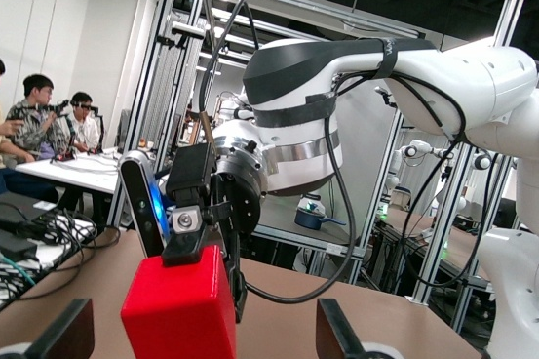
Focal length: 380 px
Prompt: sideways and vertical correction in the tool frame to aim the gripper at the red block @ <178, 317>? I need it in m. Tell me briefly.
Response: It's 0.025 meters to the left and 0.051 meters down.

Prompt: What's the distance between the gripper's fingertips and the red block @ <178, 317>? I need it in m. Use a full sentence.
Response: Measured at the fingertips, my distance to the red block @ <178, 317> is 0.105 meters.

